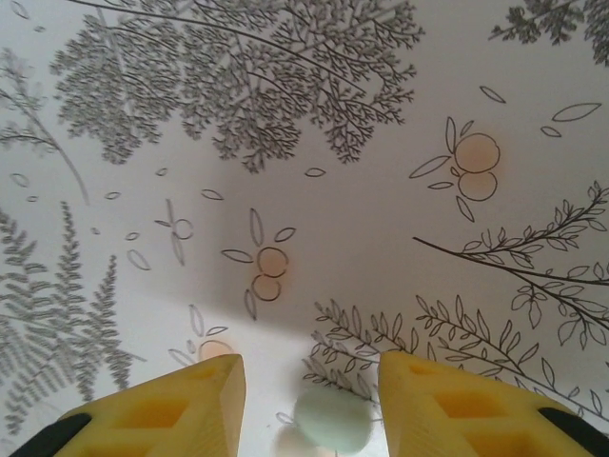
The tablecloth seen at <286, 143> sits 105 mm from the camera.
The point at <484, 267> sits 92 mm from the camera.
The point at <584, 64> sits 82 mm from the camera.
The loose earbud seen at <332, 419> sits 108 mm from the camera.
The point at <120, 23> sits 119 mm from the camera.
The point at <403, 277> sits 98 mm from the camera.
